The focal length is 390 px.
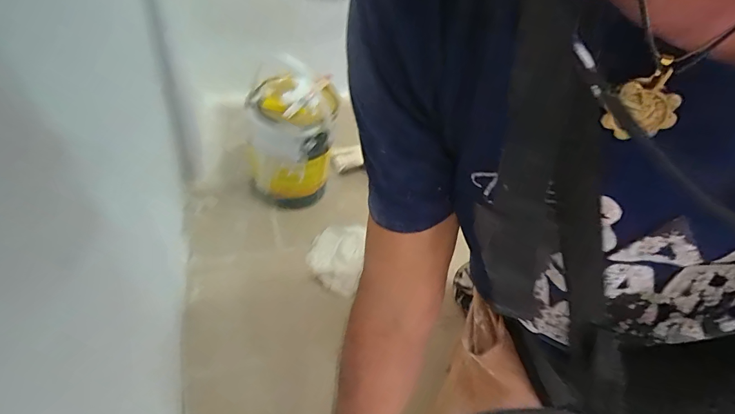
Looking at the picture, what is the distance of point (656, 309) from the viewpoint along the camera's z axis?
222 mm

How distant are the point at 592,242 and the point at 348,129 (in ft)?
2.419

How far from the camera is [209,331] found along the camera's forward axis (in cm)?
58.4

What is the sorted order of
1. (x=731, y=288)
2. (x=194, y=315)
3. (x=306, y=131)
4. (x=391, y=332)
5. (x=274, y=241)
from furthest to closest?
(x=274, y=241) > (x=306, y=131) > (x=194, y=315) > (x=391, y=332) > (x=731, y=288)

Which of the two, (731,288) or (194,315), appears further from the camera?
(194,315)

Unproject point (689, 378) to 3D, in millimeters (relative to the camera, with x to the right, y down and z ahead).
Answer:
(180, 96, 217)

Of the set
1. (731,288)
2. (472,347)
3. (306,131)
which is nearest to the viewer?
(731,288)

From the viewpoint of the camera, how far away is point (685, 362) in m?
0.223

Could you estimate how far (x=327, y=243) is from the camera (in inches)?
30.05

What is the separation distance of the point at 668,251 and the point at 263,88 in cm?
64.7

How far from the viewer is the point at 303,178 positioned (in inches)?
28.37

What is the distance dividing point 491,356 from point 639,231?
0.801 ft

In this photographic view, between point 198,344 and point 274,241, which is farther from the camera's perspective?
point 274,241

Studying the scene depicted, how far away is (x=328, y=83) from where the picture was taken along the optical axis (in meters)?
0.737

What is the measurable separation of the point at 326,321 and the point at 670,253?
1.842 ft

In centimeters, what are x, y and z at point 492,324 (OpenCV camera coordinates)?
(13.8, 13.0, 42.9)

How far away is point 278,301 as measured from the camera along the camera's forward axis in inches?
26.23

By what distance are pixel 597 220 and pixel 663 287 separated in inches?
2.57

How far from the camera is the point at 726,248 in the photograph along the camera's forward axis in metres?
0.172

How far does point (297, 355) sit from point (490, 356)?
347 millimetres

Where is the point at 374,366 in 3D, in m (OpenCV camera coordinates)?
(0.006, 0.139, 0.340)

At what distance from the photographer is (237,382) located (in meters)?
0.567

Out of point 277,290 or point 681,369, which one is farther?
point 277,290
